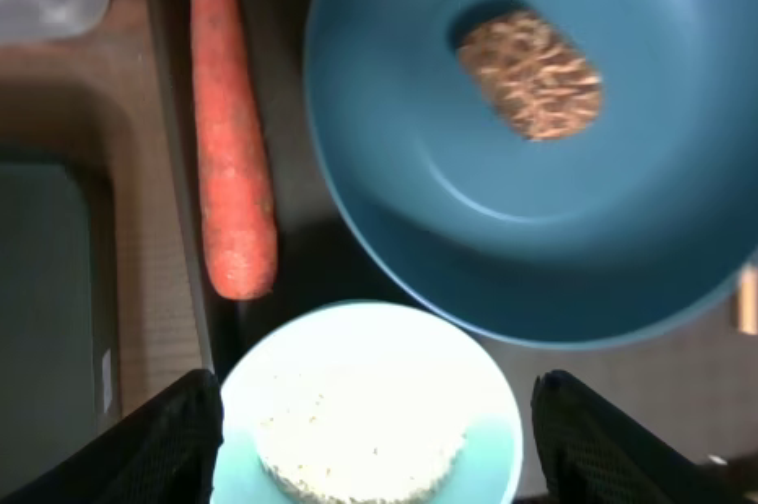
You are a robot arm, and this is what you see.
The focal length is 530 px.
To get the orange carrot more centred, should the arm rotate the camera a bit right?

No

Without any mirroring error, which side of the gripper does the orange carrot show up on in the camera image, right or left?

Left

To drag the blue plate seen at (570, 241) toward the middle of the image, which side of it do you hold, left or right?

Left

